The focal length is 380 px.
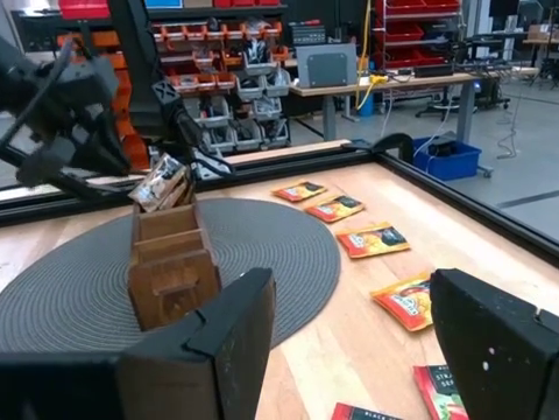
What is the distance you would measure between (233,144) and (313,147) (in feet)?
4.775

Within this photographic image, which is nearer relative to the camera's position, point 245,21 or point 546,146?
point 245,21

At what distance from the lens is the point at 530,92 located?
196.68 inches

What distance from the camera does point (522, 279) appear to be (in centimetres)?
35.9

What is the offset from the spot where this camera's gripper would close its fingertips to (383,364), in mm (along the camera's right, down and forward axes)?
(61, 103, 181)

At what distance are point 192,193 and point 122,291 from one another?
0.469 ft

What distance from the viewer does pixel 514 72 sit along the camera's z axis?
95.36 inches

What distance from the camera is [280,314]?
1.160 feet

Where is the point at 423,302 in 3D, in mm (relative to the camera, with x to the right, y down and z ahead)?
(135, 87, 341)

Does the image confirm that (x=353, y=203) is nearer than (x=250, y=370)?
No

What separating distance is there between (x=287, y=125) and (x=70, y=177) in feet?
5.768

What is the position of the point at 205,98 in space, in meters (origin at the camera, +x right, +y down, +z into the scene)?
(-0.409, -0.623, 2.156)

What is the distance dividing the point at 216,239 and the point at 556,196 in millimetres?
2465

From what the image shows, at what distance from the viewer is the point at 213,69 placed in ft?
6.932

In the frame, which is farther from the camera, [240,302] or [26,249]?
[26,249]

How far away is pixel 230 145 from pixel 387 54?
1887mm

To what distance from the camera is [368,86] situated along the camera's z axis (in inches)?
84.79

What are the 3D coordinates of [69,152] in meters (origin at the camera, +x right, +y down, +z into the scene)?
(-0.211, -0.058, 0.400)

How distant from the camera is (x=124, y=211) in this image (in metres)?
0.614

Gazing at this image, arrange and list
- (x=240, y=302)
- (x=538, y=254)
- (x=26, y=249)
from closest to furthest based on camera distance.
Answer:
(x=240, y=302) → (x=538, y=254) → (x=26, y=249)

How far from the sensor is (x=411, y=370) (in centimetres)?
28.0

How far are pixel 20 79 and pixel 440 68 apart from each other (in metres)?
2.624

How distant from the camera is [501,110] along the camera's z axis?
4.270m

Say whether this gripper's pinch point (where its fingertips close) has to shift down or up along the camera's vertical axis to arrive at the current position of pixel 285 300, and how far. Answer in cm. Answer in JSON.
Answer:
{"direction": "down", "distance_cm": 7.0}

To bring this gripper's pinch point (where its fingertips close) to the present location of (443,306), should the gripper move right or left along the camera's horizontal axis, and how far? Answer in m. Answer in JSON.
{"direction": "right", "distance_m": 0.020}

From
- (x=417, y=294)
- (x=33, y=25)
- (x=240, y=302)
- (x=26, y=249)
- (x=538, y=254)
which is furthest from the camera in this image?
(x=33, y=25)

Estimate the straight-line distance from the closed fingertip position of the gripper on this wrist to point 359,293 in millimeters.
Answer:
277
